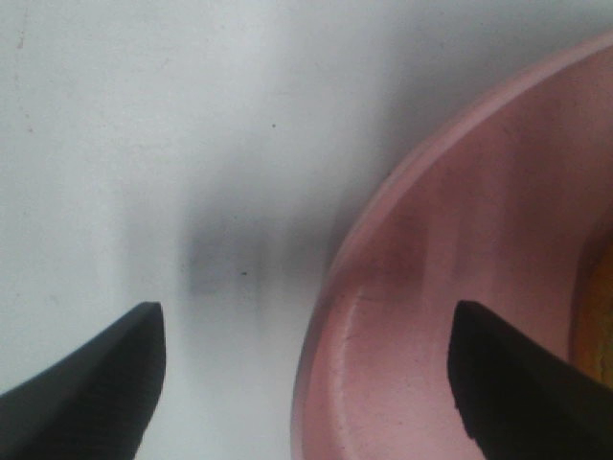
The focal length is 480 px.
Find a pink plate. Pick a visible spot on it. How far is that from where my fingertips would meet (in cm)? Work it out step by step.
Where the fingertips would meet: at (307, 335), depth ~ 12.0 cm
Pink plate: at (402, 315), depth ~ 14.3 cm
Ahead = object depth - fingertip depth = 14.3 - 12.0 = 2.3 cm
Right of the fingertips ~ 2.8 cm
Down from the fingertips ~ 0.0 cm
Straight-line distance = sqrt(ahead**2 + right**2 + down**2) = sqrt(2.3**2 + 2.8**2 + 0.0**2) = 3.6 cm
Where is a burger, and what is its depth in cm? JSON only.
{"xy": [600, 315], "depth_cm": 13.5}
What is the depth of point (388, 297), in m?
0.141
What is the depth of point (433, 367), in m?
0.147
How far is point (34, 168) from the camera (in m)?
0.132
